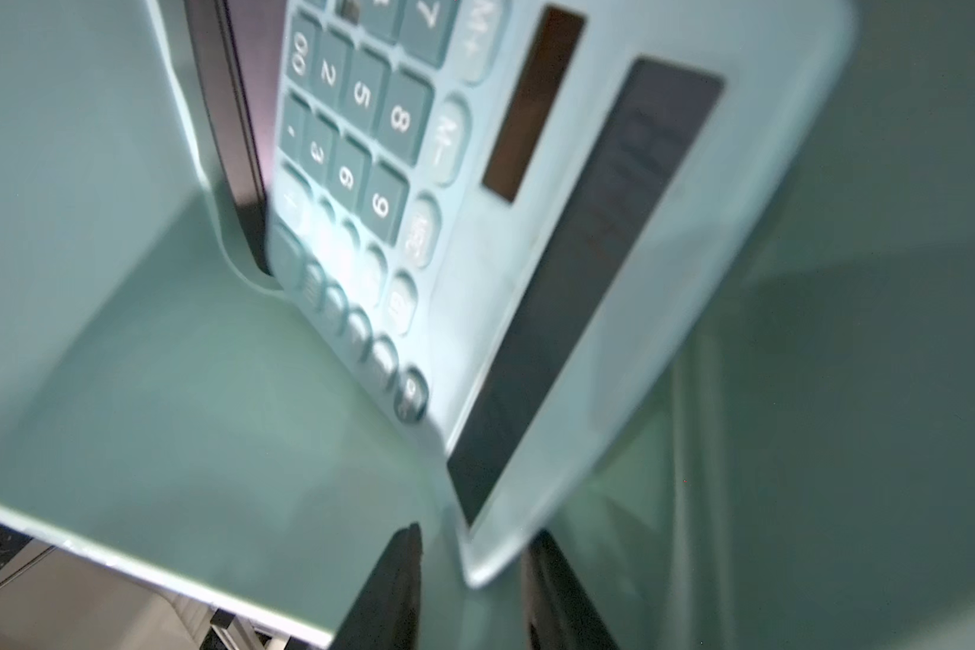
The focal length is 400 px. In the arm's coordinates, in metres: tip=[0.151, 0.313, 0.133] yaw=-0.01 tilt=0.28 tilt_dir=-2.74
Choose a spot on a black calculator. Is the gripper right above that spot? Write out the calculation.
Black calculator: pixel (231, 98)
Spot straight below the gripper: (483, 529)
Gap right in the image ≈ -0.114 m
Gap up in the image ≈ 0.080 m
Image right, in the arm's axes = (cos(yaw), sin(yaw)) = (cos(-0.01), sin(-0.01)) = (1.000, -0.010)
Image up, in the arm's axes = (-sin(yaw), cos(yaw)) = (0.010, 1.000)
Move = gap right × image right + gap up × image up = -0.114 × (1.000, -0.010) + 0.080 × (0.010, 1.000) = (-0.113, 0.081) m
Goal = tip + move = (0.151, 0.313) + (-0.113, 0.081) = (0.038, 0.394) m
Distance to move = √((-0.113)² + 0.081²) = 0.139 m
Lined up (within 0.02 m)? 0.139 ≥ 0.02, so no
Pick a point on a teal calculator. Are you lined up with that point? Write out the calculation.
Teal calculator: pixel (477, 221)
Spot straight below the gripper: (483, 529)
Gap right in the image ≈ -0.009 m
Gap up in the image ≈ 0.065 m
Image right, in the arm's axes = (cos(yaw), sin(yaw)) = (cos(-0.01), sin(-0.01)) = (1.000, -0.010)
Image up, in the arm's axes = (-sin(yaw), cos(yaw)) = (0.010, 1.000)
Move = gap right × image right + gap up × image up = -0.009 × (1.000, -0.010) + 0.065 × (0.010, 1.000) = (-0.008, 0.065) m
Goal = tip + move = (0.151, 0.313) + (-0.008, 0.065) = (0.143, 0.378) m
Distance to move = √((-0.008)² + 0.065²) = 0.065 m
Lined up (within 0.02 m)? 0.065 ≥ 0.02, so no
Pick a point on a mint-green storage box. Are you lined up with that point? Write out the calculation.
Mint-green storage box: pixel (77, 344)
Spot straight below the gripper: (483, 529)
Gap right in the image ≈ -0.135 m
Gap up in the image ≈ 0.021 m
Image right, in the arm's axes = (cos(yaw), sin(yaw)) = (cos(-0.01), sin(-0.01)) = (1.000, -0.010)
Image up, in the arm's axes = (-sin(yaw), cos(yaw)) = (0.010, 1.000)
Move = gap right × image right + gap up × image up = -0.135 × (1.000, -0.010) + 0.021 × (0.010, 1.000) = (-0.135, 0.022) m
Goal = tip + move = (0.151, 0.313) + (-0.135, 0.022) = (0.016, 0.335) m
Distance to move = √((-0.135)² + 0.022²) = 0.137 m
Lined up (within 0.02 m)? 0.137 ≥ 0.02, so no
